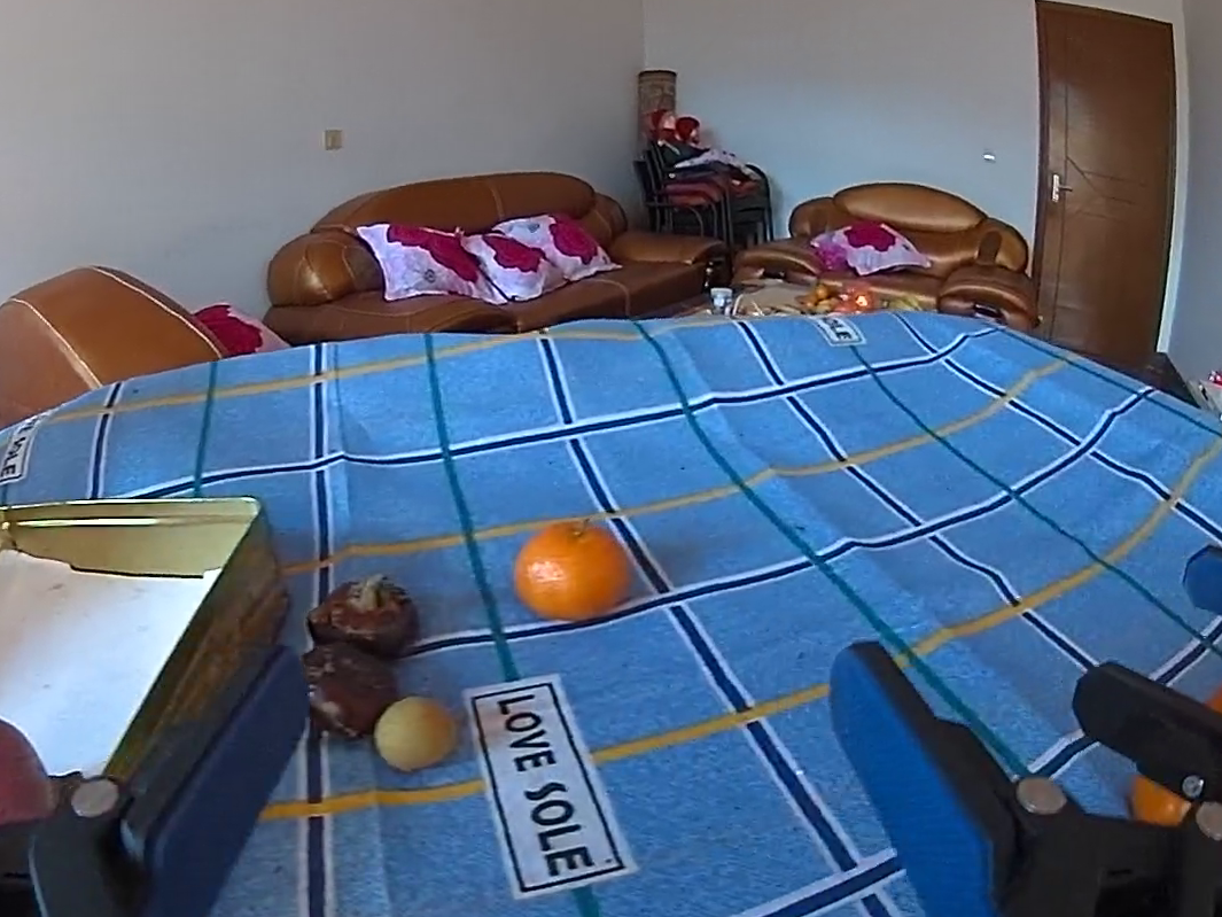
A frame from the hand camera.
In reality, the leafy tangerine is 5.1 cm wide.
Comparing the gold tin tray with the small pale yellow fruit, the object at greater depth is the gold tin tray.
